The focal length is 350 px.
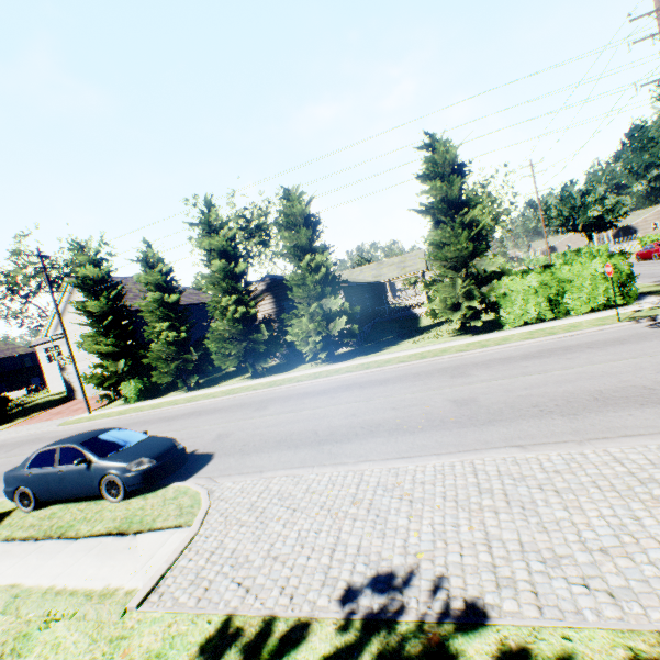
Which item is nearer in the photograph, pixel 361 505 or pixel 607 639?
pixel 607 639

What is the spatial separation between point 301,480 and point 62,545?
5.00 meters

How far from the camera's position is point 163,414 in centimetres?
1896

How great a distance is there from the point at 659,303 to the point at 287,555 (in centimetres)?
1809

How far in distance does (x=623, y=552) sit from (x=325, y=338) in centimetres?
1724

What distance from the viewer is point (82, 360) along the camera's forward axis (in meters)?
34.5

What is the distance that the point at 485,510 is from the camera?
502 cm

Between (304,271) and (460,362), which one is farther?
(304,271)

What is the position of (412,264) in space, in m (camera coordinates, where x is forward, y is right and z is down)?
(34.36, 8.09, -6.44)

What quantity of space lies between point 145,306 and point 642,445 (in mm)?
25711

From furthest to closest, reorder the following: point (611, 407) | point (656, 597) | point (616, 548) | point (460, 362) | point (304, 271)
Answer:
point (304, 271)
point (460, 362)
point (611, 407)
point (616, 548)
point (656, 597)

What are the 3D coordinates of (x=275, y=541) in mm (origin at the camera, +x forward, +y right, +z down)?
(5600, -874, 3388)

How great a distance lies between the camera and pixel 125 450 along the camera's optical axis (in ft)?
30.1

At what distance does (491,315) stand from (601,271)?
8.68 m

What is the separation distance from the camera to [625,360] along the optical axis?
9521 mm

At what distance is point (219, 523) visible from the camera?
6.57 m

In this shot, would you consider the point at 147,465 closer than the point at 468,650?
No

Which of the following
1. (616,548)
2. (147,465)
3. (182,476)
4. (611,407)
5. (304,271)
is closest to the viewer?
(616,548)

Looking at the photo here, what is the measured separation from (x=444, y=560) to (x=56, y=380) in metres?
52.0

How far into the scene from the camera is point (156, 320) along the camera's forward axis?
24.8 meters

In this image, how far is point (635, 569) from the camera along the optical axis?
3606 millimetres

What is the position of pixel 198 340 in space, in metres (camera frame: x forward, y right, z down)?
(26.14, -9.71, 0.83)

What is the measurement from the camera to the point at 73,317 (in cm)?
3412
